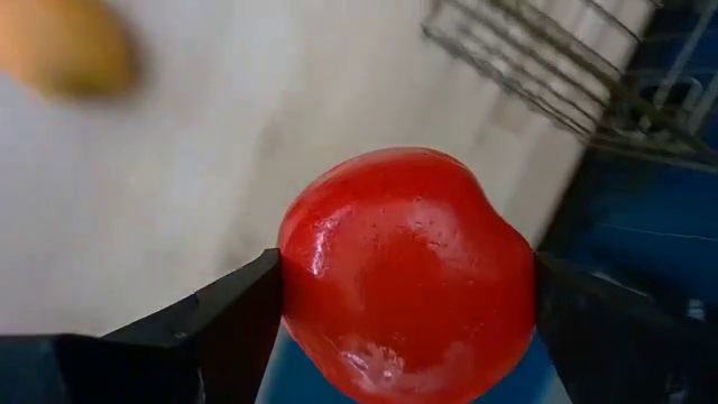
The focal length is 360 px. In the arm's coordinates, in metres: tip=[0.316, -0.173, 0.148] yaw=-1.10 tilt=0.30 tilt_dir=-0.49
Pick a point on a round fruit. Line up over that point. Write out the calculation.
Round fruit: pixel (406, 273)
Where the gripper would land: (395, 269)
Offset right in the image: about -0.004 m
Offset up in the image: about 0.005 m
Image right, in the arm's axes = (cos(yaw), sin(yaw)) = (cos(-1.10), sin(-1.10)) = (0.454, -0.891)
Image up, in the arm's axes = (-sin(yaw), cos(yaw)) = (0.891, 0.454)
Move = offset right * image right + offset up * image up = -0.004 * (0.454, -0.891) + 0.005 * (0.891, 0.454) = (0.003, 0.006) m
Target = tip + move = (0.316, -0.173) + (0.003, 0.006) = (0.319, -0.167) m
Distance to move = sqrt(0.003^2 + 0.006^2) = 0.007 m
Already lined up (within 0.02 m)? 0.007 < 0.02, so yes
